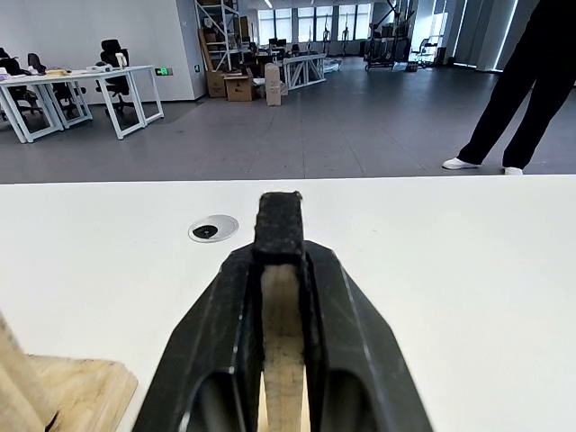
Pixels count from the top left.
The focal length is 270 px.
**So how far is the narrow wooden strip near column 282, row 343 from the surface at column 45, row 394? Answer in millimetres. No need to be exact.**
130

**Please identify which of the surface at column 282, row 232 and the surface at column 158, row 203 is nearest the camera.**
surface at column 282, row 232

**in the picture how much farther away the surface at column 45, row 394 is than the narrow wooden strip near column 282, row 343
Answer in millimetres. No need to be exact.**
49

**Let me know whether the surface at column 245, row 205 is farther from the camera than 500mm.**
No.

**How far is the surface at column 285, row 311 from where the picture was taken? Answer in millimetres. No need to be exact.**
73

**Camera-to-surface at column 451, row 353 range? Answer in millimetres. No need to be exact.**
171

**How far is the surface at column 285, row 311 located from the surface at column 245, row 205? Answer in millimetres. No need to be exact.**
252

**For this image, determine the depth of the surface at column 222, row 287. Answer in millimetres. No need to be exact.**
68

